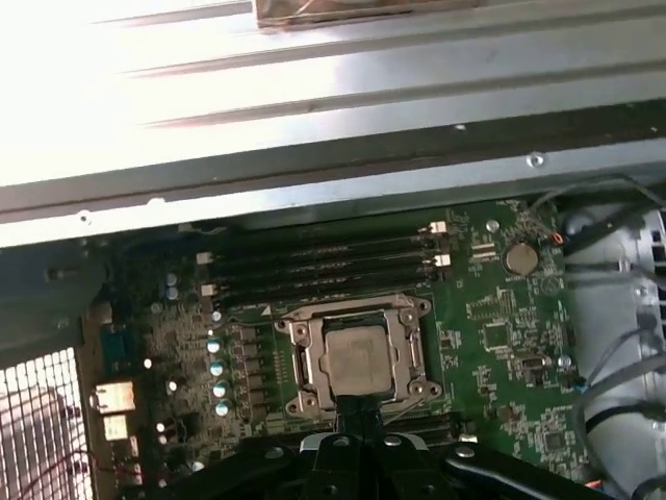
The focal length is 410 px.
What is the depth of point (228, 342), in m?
0.273
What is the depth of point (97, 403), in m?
0.244
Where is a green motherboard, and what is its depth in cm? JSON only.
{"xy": [431, 309], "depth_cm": 27.1}
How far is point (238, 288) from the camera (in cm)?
27.2
